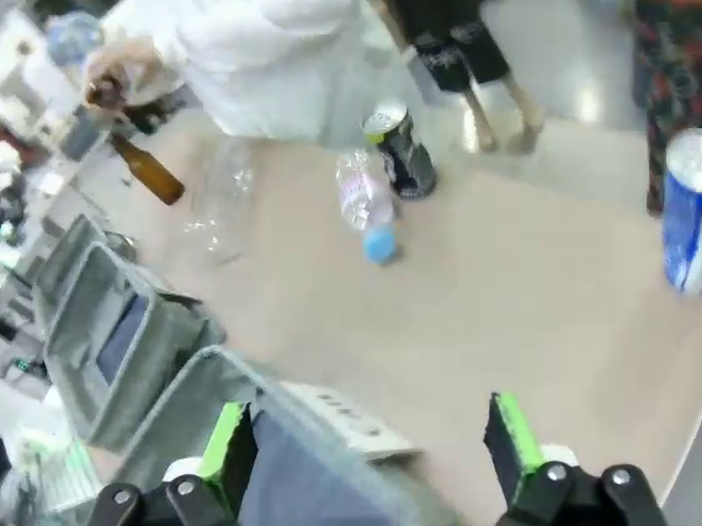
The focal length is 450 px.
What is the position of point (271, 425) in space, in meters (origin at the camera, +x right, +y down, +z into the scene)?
(-0.080, 0.163, 0.421)

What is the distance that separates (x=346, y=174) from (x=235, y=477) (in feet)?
1.483

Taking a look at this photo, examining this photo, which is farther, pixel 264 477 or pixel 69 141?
pixel 69 141

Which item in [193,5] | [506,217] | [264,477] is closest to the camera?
[264,477]

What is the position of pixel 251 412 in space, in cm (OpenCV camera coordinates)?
(-10.4, 15.4, 43.7)

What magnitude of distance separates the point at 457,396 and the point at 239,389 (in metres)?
0.227

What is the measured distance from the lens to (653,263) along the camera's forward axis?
32.9 centimetres

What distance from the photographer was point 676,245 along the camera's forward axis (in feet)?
0.895

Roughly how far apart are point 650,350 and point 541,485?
0.936 ft

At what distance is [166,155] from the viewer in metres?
1.033

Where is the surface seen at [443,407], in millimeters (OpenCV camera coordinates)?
(79, 122, 356)

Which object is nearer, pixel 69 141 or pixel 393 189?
pixel 393 189

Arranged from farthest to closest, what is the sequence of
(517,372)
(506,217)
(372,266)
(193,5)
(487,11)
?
(487,11) → (193,5) → (372,266) → (506,217) → (517,372)

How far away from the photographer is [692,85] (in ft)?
1.952

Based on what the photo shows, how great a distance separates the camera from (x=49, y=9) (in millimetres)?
3710

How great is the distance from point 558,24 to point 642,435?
2676 millimetres

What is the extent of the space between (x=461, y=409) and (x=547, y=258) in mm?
162

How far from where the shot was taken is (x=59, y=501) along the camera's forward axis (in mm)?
727

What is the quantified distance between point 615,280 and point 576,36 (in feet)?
7.772

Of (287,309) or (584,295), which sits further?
(287,309)

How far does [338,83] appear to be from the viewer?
2.382ft

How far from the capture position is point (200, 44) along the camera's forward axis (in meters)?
0.661

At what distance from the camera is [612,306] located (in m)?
0.330
